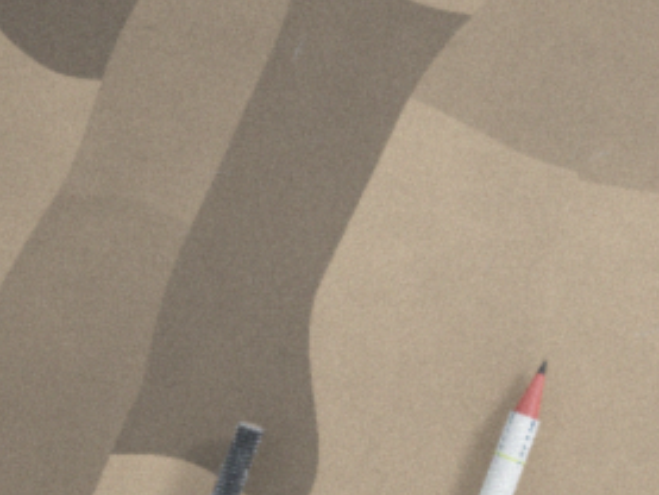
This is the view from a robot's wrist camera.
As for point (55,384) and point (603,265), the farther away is point (55,384).
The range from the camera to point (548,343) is 20.5 cm.
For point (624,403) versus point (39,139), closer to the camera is point (624,403).
